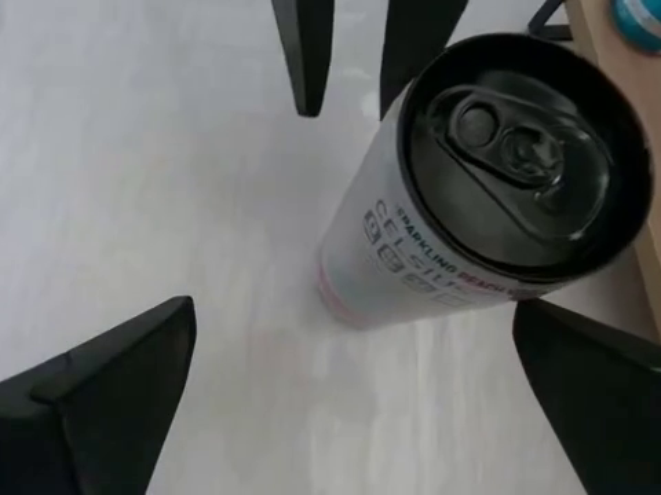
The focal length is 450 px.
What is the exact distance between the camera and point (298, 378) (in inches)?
8.82

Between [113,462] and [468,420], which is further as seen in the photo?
[468,420]

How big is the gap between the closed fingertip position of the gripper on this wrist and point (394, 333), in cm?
13.3

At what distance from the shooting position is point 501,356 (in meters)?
0.24

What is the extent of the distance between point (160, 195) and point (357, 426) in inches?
6.17

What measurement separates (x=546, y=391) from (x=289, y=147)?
0.19 meters

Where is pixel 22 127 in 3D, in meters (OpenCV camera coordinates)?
(-0.166, -0.065, 0.235)

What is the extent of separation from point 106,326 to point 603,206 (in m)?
0.21

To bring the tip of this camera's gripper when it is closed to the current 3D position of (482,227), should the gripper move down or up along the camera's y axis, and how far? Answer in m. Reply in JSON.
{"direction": "up", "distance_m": 0.023}

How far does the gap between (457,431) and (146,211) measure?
0.20 m

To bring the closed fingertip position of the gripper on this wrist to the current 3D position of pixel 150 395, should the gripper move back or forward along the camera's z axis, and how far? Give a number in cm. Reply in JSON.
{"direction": "back", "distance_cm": 2.8}

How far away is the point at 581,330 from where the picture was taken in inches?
3.42

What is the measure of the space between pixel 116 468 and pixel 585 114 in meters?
0.12

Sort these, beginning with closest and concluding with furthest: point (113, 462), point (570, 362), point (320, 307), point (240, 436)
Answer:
point (113, 462) < point (570, 362) < point (240, 436) < point (320, 307)

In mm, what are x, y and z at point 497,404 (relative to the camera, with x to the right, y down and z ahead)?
(87, 82, 235)

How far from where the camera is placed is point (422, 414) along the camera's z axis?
0.749 ft

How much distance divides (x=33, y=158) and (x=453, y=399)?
0.833ft

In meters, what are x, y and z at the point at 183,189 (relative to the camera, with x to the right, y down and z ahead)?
(-0.079, -0.032, 0.239)

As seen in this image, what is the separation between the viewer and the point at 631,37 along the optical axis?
0.797 ft

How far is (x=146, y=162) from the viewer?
24.0 centimetres

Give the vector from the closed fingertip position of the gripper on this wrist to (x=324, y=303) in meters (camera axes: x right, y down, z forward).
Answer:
(-0.010, 0.010, 0.126)

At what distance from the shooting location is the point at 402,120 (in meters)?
0.10

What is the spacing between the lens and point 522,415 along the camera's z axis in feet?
0.77

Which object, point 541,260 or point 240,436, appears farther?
point 240,436

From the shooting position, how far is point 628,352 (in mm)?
77

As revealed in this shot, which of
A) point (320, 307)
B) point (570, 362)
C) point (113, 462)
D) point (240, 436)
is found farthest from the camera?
point (320, 307)

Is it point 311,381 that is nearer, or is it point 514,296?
point 514,296
